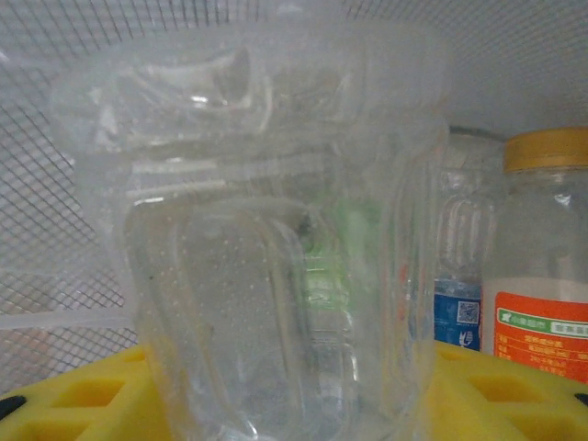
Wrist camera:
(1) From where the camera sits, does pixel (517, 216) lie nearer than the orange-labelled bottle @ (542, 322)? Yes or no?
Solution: no
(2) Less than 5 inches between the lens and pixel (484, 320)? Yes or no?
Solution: no
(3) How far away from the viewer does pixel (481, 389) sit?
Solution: 6.9 centimeters
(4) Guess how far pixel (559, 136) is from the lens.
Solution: 15.9 centimeters
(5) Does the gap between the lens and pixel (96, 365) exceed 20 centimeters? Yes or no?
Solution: no
